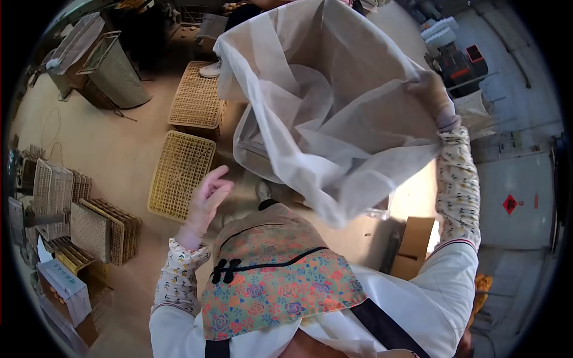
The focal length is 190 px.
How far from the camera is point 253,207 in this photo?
1396 mm

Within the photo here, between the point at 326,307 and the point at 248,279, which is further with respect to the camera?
the point at 248,279

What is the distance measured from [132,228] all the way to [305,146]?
1.311 metres

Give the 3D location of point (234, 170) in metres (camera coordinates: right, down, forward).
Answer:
(-0.421, -0.067, 1.448)

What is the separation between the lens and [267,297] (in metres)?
0.205

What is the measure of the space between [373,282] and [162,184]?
3.856ft

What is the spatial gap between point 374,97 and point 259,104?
11.14 inches

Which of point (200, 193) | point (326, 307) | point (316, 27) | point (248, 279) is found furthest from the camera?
point (316, 27)

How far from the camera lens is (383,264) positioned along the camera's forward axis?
6.242 feet

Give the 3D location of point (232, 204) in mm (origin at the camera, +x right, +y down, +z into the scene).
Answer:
(-400, 186, 1299)

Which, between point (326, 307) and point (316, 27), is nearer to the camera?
point (326, 307)

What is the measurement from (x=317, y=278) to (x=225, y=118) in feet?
4.337

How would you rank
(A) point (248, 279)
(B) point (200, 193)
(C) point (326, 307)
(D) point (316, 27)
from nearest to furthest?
1. (C) point (326, 307)
2. (A) point (248, 279)
3. (B) point (200, 193)
4. (D) point (316, 27)

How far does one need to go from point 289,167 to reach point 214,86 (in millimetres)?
1148

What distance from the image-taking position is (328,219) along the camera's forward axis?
274 millimetres

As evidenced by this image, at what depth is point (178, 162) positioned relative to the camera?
101.1 cm

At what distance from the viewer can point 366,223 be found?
5.829 feet

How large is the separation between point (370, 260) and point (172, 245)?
2151mm

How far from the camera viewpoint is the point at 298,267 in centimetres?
26.6

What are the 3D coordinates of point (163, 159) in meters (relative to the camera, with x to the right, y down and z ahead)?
(-0.775, -0.121, 0.964)

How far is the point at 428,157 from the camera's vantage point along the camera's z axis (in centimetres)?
26.3

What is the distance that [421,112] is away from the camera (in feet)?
0.906

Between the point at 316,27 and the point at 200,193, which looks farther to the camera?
the point at 316,27
